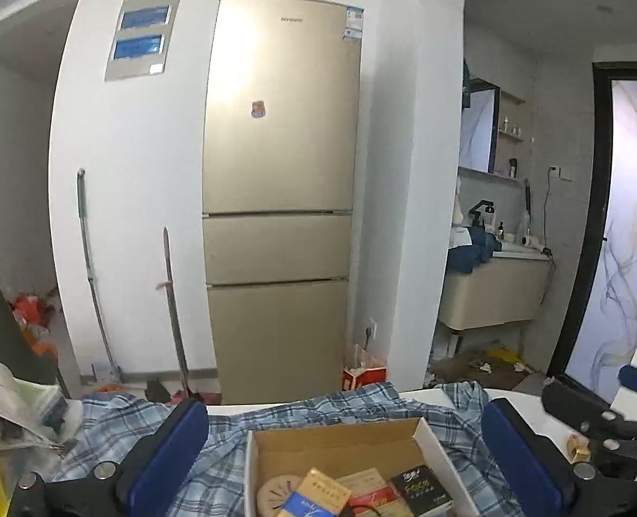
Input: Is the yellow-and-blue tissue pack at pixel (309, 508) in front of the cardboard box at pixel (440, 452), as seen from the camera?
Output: yes
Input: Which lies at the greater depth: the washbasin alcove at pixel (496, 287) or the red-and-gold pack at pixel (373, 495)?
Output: the washbasin alcove
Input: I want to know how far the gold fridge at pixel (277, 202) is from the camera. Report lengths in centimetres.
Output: 109.0 cm
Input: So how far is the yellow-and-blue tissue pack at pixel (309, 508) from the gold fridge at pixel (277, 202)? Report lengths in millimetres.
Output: 948 mm
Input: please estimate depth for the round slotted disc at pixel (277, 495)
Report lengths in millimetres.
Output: 295 mm
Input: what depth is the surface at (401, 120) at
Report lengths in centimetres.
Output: 130.2 cm
